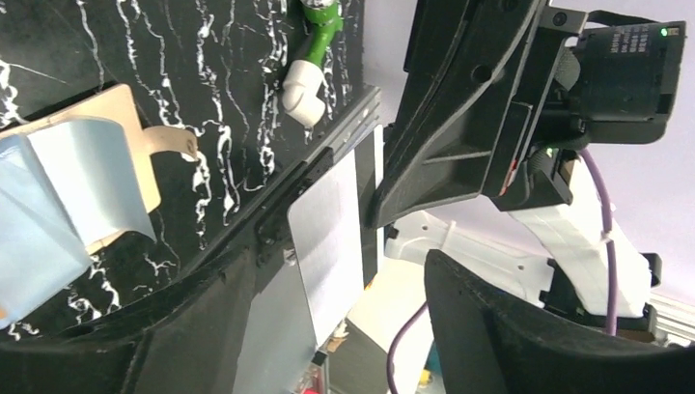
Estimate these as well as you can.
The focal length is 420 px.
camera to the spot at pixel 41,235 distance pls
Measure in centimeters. 24.6 centimeters
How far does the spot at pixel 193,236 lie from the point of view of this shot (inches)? 15.9 inches
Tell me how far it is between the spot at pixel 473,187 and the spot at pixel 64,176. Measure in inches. 9.6 inches
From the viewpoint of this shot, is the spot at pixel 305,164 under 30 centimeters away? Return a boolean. false
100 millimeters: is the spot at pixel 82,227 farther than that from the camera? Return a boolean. true
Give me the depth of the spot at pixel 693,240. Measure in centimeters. 65.4 centimeters
